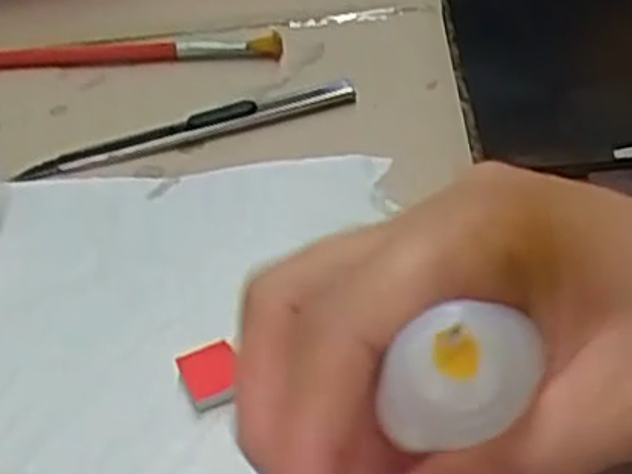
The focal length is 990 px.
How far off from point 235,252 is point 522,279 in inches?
7.92

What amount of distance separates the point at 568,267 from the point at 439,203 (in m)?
0.025

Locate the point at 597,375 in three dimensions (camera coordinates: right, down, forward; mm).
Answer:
(48, 23, 166)

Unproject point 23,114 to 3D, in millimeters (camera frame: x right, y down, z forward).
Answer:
(-129, -54, 457)

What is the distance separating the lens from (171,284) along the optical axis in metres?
0.351

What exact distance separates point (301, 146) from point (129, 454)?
167 millimetres

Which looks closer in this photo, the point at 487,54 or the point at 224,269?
the point at 224,269

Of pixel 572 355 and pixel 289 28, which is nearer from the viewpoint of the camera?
pixel 572 355

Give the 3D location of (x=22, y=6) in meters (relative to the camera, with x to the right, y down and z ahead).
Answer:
(-0.158, -0.124, 0.559)

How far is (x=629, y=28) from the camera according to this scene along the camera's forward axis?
1056mm

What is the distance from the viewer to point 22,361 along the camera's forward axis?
335 millimetres

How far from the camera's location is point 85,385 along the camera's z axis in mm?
323

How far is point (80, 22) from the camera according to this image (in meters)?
0.555

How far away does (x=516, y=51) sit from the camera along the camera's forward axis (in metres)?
1.064

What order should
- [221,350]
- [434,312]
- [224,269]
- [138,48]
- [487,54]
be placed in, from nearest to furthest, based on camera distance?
[434,312] < [221,350] < [224,269] < [138,48] < [487,54]

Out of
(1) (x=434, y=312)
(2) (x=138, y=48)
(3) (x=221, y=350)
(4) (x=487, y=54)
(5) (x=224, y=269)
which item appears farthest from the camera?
(4) (x=487, y=54)

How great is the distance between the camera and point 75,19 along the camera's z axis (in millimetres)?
556

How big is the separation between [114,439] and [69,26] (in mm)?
316

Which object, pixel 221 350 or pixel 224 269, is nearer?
pixel 221 350

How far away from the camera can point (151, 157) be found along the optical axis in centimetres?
41.3

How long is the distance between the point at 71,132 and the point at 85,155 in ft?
0.126

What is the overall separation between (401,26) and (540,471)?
1.107 ft

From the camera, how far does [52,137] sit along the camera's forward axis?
449mm
